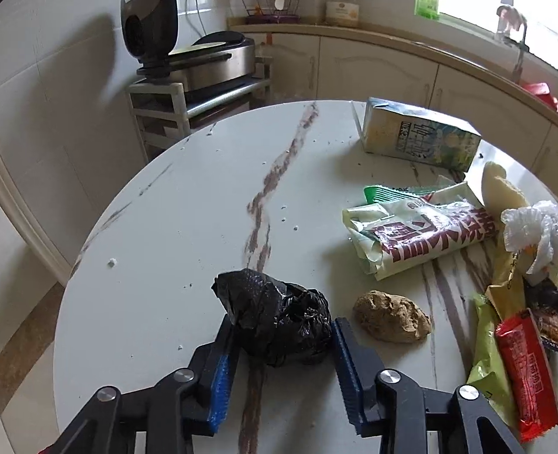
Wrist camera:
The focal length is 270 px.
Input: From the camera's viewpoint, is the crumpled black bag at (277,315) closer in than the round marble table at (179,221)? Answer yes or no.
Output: Yes
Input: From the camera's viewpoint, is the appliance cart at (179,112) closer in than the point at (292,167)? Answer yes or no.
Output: No
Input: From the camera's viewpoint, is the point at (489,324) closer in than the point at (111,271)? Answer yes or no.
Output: Yes
